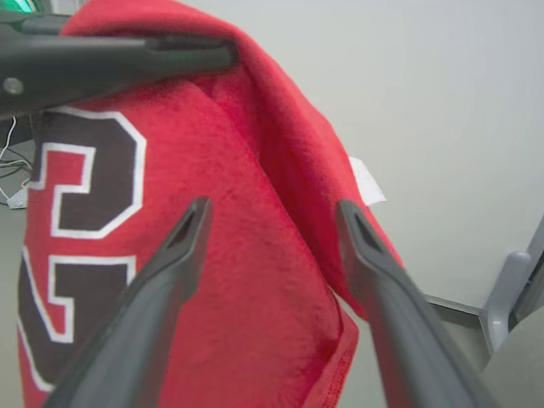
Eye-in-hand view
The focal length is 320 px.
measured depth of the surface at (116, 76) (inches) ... 3.7
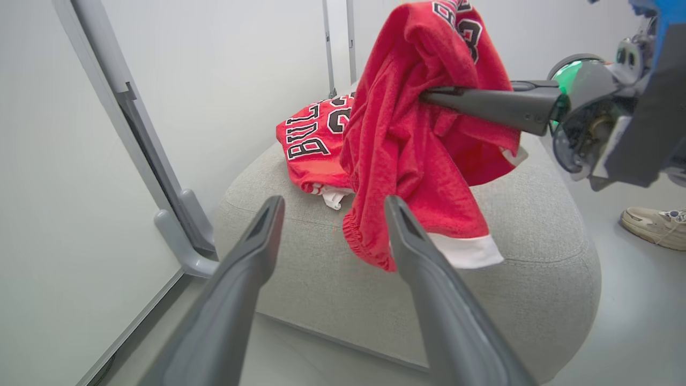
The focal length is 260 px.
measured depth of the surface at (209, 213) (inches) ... 28.8
